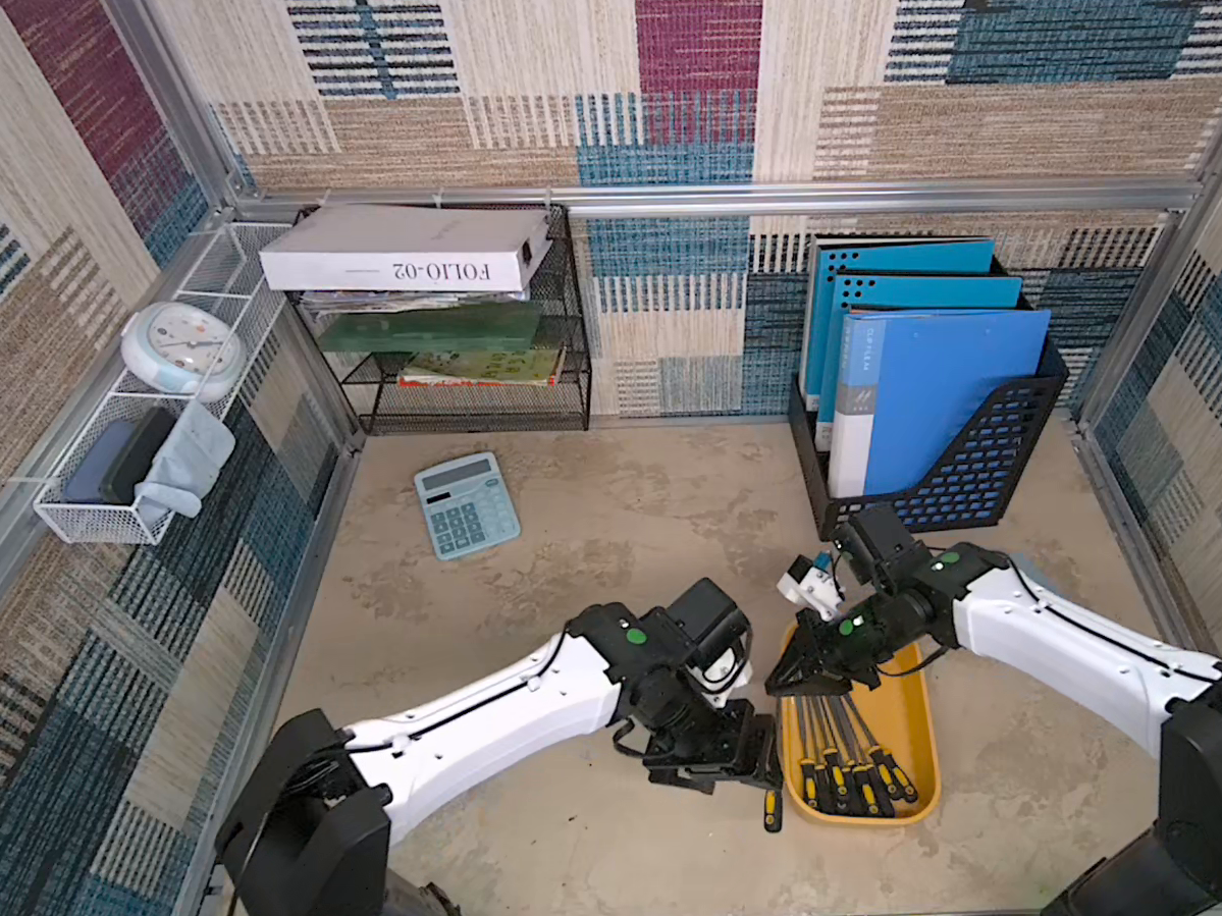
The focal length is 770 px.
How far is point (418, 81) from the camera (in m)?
0.851
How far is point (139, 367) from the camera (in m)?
0.733
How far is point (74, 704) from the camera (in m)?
0.717
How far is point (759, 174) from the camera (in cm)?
95.9
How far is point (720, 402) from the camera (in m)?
1.253
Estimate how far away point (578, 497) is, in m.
1.150
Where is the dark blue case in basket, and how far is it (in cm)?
(119, 452), 66.5 cm
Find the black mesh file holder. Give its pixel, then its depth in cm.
(965, 477), 100.8 cm
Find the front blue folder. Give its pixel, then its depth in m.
(910, 384), 0.940 m
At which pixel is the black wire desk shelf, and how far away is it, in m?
(416, 312), 0.820 m
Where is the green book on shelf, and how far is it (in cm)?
(494, 326), 103.2 cm
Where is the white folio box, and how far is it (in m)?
(445, 246), 0.818 m
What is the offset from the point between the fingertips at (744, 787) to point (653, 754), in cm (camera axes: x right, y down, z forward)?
-8.7, -4.8, -4.6
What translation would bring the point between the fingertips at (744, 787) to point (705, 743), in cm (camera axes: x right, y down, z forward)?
-4.0, -6.9, -7.9
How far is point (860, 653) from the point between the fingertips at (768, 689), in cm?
12.6
